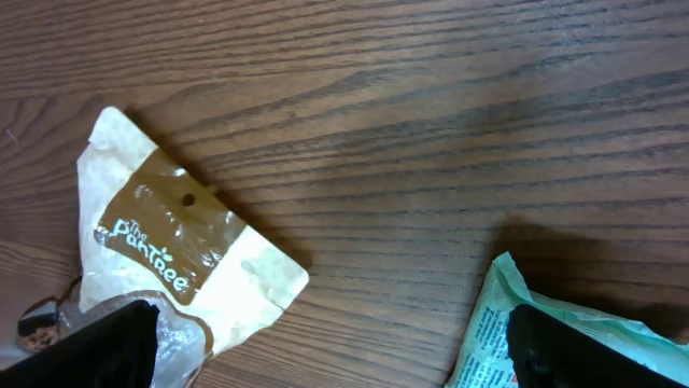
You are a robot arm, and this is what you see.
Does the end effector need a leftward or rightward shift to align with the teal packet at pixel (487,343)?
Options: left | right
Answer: right
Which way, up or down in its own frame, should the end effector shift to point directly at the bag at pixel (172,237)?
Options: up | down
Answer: down
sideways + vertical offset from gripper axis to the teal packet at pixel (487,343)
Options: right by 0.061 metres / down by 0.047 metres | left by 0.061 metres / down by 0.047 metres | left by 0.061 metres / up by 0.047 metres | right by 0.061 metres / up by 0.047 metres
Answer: right by 0.061 metres / down by 0.047 metres
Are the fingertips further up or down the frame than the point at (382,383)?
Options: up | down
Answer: up
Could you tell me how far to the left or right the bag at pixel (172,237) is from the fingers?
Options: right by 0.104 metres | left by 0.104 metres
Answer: left by 0.104 metres
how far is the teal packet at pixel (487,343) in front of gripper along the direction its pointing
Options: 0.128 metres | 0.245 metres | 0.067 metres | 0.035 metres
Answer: 0.035 metres
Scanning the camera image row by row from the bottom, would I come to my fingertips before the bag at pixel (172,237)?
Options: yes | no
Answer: yes
